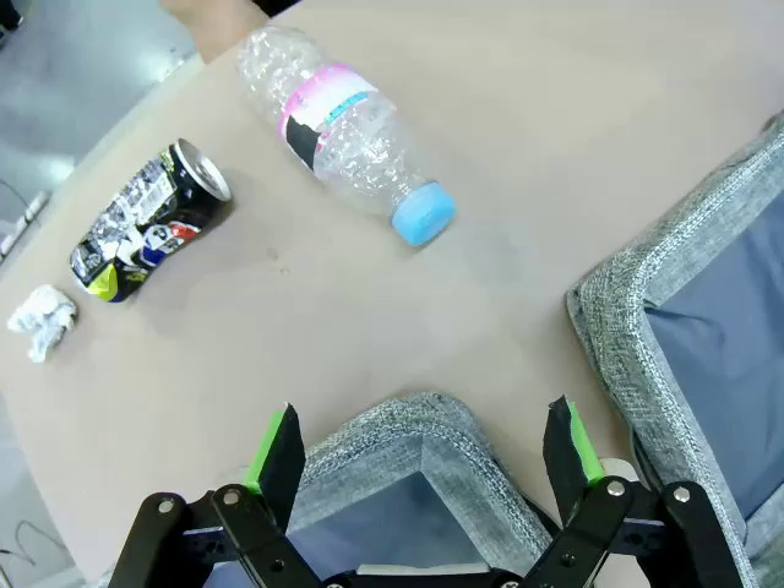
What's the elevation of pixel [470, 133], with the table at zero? 0.0 cm.
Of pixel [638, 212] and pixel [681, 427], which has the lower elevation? Pixel [638, 212].
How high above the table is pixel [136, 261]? 2.3 cm.
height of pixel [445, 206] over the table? 3.3 cm.
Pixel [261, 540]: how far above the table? 16.2 cm.
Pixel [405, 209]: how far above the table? 3.6 cm.
